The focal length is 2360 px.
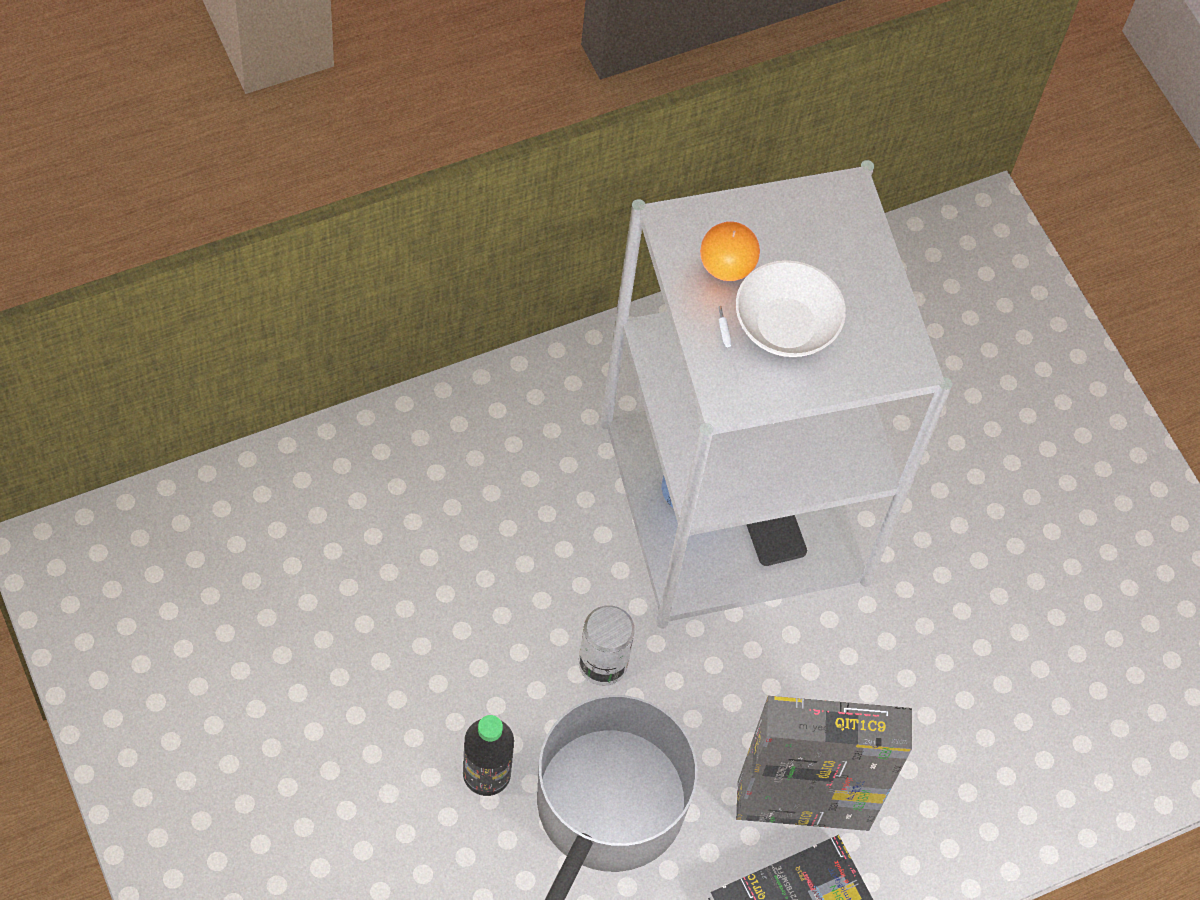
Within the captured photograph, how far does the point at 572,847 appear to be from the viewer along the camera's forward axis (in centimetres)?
291.4

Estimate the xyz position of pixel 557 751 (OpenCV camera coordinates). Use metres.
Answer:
(-0.055, 0.393, 3.082)

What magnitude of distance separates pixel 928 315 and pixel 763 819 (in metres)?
0.822

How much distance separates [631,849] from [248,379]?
2.640 ft

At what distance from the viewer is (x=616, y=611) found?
10.028 ft

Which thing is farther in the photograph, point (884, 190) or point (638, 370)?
point (884, 190)

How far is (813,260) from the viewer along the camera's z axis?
110.79 inches

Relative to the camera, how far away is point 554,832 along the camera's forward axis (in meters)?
2.992

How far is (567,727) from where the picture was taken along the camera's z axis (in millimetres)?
3038

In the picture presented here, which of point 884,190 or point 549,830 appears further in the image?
point 884,190

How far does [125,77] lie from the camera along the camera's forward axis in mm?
4388

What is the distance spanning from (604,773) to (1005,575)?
2.072 feet

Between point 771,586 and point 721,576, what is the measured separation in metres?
0.069

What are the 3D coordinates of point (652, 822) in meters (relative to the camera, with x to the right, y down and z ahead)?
(0.068, 0.481, 3.051)

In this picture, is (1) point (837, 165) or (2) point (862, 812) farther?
(1) point (837, 165)

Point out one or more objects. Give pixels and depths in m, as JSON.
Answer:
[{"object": "plug", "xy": [724, 328], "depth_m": 2.751}, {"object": "can", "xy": [606, 645], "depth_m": 3.033}]

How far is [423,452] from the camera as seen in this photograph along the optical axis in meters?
3.282

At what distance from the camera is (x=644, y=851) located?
9.724 ft
